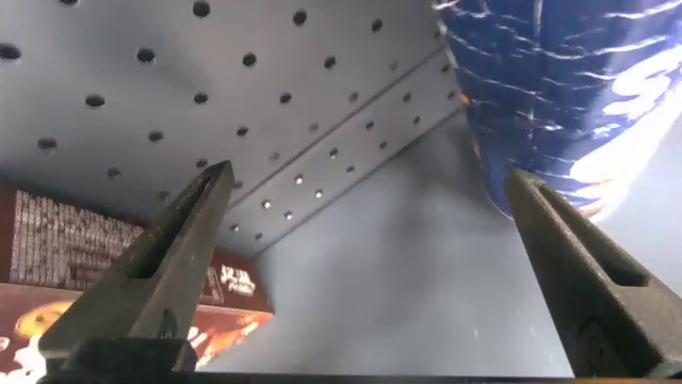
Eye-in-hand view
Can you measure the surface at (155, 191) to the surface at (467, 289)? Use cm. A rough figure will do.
17
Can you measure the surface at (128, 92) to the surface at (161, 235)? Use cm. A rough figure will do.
6
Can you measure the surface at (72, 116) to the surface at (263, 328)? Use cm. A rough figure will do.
16
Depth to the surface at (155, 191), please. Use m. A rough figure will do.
0.16
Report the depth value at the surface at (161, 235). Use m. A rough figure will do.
0.09
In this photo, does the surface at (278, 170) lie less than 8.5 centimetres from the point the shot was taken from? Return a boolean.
False
